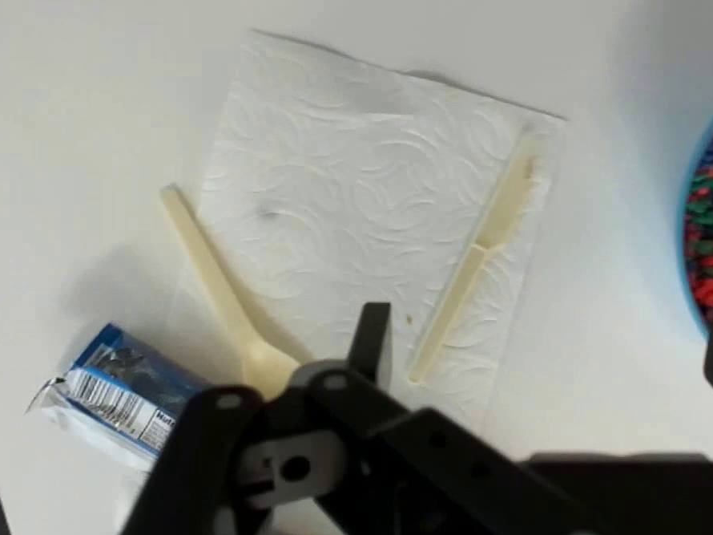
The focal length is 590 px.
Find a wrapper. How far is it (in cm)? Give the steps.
Pixel: (132, 395)
Opposite edges: (88, 442), (149, 346)
Apparent size = sqrt((149 - 88)^2 + (442 - 346)^2) = 114 px
True size ≈ 6.0 cm
Distance from the camera = focal length * true size / apparent size = 590 * 6.0 / 114 = 31.1 cm
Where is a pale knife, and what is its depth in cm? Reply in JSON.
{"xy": [473, 258], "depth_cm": 32.1}
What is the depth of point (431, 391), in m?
0.324
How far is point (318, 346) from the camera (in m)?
0.320
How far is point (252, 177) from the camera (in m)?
0.315
